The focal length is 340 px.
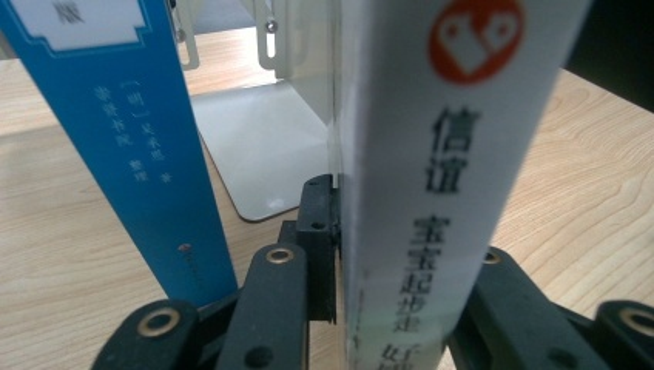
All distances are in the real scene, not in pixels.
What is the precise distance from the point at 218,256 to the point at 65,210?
0.114 metres

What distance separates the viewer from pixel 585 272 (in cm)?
18.1

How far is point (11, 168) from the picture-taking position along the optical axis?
199 millimetres

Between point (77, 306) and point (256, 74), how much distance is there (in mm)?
215

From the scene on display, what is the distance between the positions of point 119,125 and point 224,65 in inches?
9.68

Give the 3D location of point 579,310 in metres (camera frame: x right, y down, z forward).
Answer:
(0.125, 0.063, 0.165)

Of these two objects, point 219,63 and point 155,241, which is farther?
point 219,63

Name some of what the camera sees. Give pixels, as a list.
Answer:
- white book [432, 154]

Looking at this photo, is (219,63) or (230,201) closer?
(230,201)

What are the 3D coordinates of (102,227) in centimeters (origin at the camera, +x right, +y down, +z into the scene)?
(-12.0, 2.3, 17.7)

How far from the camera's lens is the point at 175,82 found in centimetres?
7.8

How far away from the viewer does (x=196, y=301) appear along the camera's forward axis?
0.479 feet

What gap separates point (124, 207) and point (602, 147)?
32.2 centimetres

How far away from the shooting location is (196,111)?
0.249m

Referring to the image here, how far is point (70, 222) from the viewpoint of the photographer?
177mm

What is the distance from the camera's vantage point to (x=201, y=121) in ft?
0.792

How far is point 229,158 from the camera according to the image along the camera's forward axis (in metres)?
0.218
